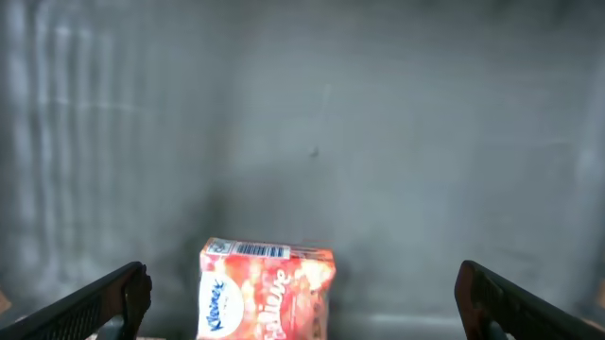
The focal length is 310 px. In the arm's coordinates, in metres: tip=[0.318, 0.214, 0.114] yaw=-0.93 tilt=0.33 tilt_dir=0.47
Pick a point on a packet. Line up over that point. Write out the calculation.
Packet: at (266, 280)
Where the gripper would land: (292, 205)
Offset right in the image ≈ -0.015 m
Offset up in the image ≈ -0.031 m
Image right, in the arm's axes = (cos(yaw), sin(yaw)) = (cos(-0.93), sin(-0.93)) = (0.598, -0.802)
Image up, in the arm's axes = (-sin(yaw), cos(yaw)) = (0.802, 0.598)
Move = offset right · image right + offset up · image up = -0.015 · (0.598, -0.802) + (-0.031) · (0.802, 0.598) = (-0.034, -0.007) m
New position = tip + move = (0.318, 0.214) + (-0.034, -0.007) = (0.284, 0.207) m
Distance to move = √((-0.034)² + (-0.007)²) = 0.035 m
Lined up before the move (within 0.02 m)? 0.035 ≥ 0.02, so no
